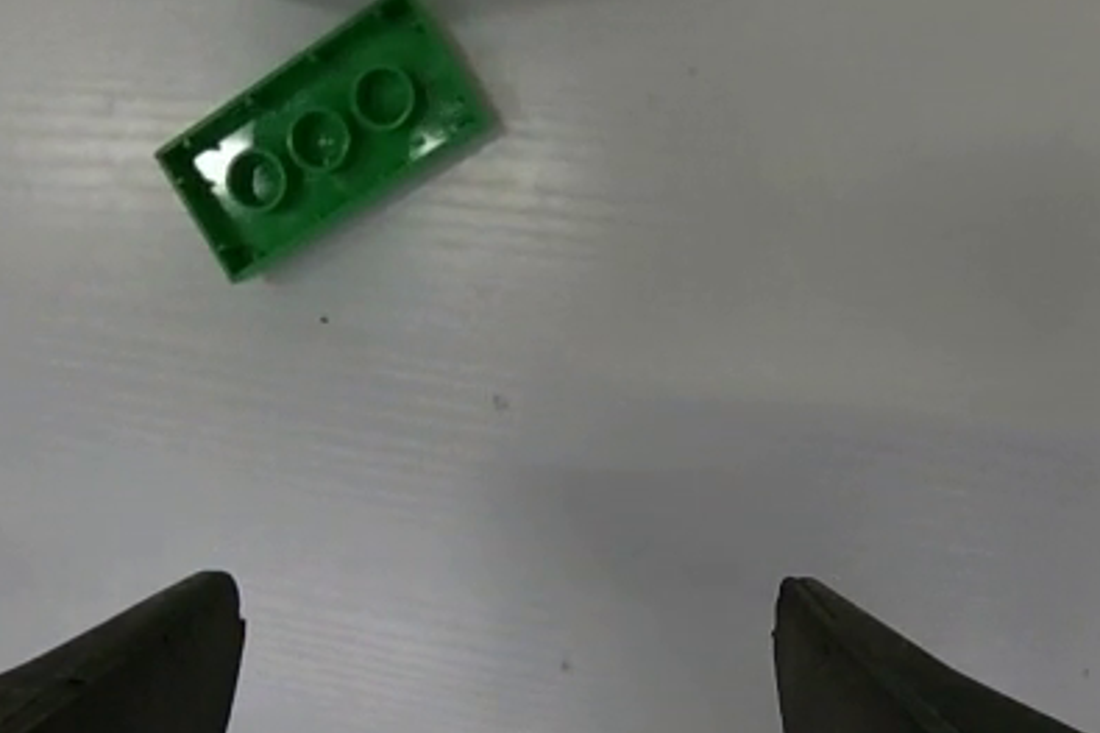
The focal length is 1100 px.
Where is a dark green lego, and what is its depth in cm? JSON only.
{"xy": [382, 104], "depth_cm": 22.4}
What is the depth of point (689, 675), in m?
0.249
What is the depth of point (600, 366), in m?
0.236
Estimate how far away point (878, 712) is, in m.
0.103
